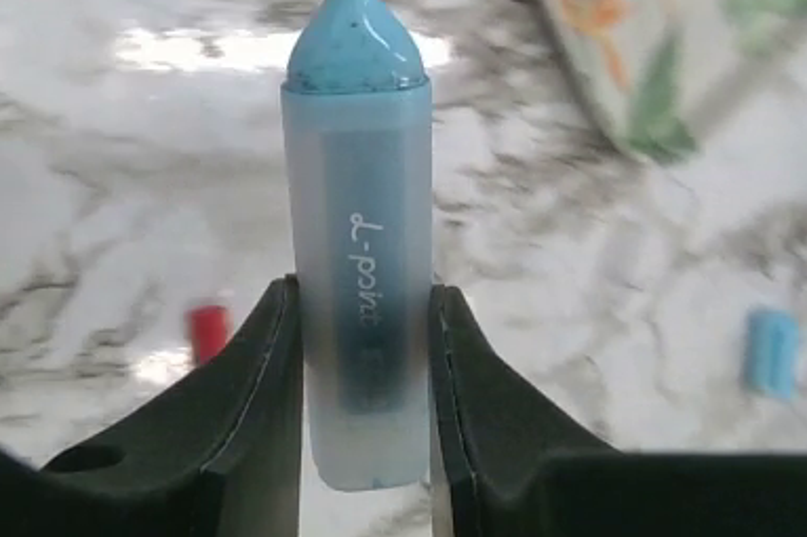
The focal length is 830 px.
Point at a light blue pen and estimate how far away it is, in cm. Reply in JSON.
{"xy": [357, 87], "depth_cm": 12.1}
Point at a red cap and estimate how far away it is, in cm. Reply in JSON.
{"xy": [207, 323], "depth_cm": 27.7}
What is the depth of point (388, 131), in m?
0.124
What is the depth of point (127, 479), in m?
0.066
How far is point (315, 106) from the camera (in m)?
0.122
